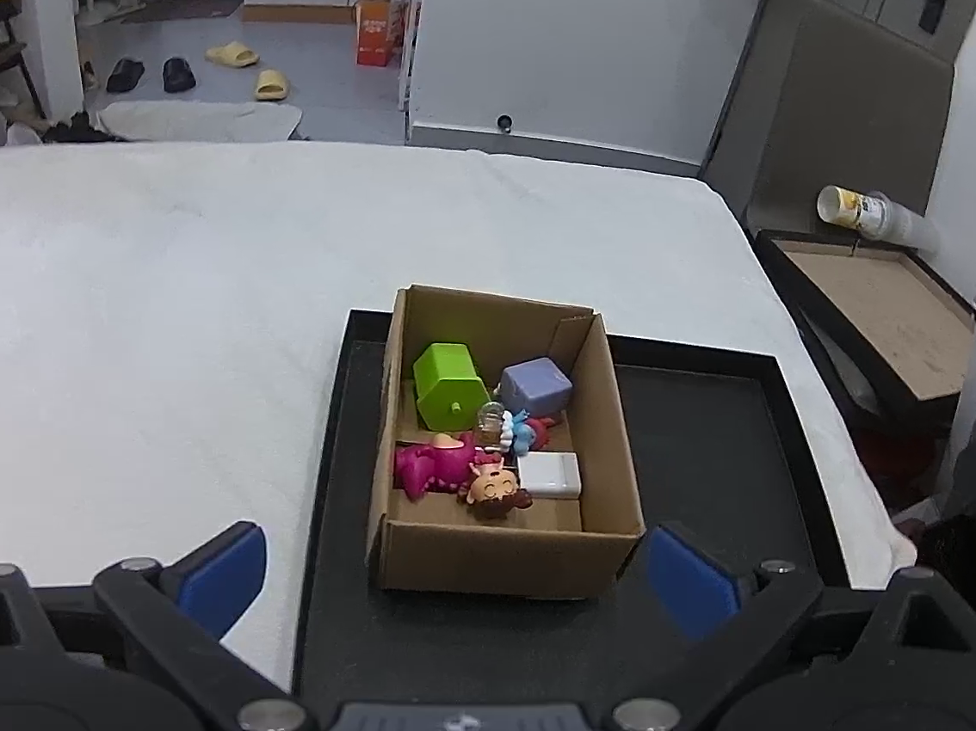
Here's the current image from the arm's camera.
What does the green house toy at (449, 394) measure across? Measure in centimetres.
It's about 4.6 cm across.
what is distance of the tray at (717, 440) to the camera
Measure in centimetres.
Looks like 51.7 cm.
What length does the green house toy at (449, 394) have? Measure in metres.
It's about 0.065 m long.
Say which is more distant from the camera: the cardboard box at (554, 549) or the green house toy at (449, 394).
The green house toy is further away.
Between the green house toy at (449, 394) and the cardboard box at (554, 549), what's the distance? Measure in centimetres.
The distance is about 14.8 cm.
